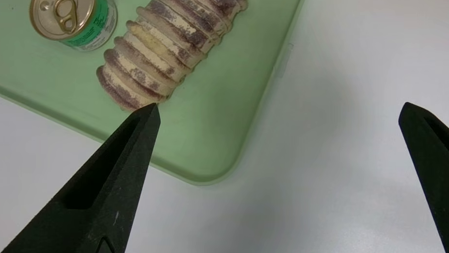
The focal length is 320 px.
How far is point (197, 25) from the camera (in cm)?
24.9
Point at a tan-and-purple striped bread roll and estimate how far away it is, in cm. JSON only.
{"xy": [183, 23], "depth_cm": 24.6}
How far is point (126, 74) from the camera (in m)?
0.247
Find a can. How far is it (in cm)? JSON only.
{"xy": [72, 11], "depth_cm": 27.1}
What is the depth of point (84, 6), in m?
0.271
